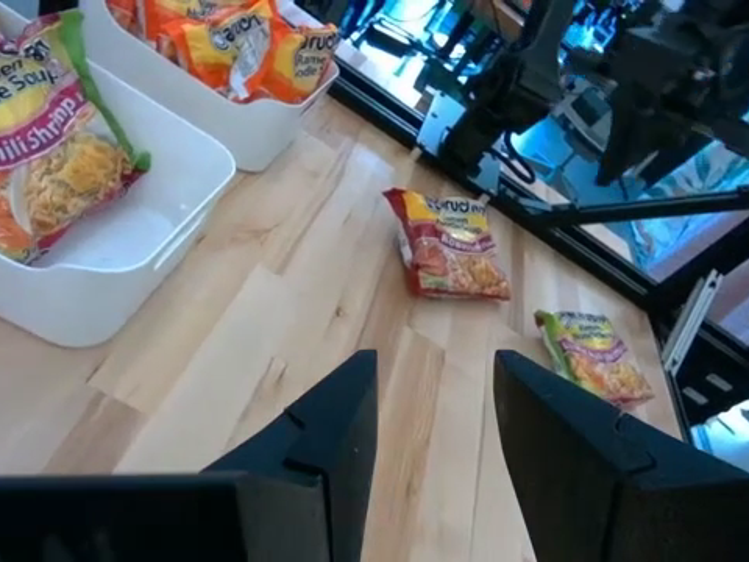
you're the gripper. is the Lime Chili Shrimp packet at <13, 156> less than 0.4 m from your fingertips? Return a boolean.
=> true
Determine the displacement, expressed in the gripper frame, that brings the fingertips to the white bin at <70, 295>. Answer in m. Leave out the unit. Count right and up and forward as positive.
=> -0.165, -0.031, 0.129
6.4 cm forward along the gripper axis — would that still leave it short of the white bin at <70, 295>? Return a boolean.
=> true
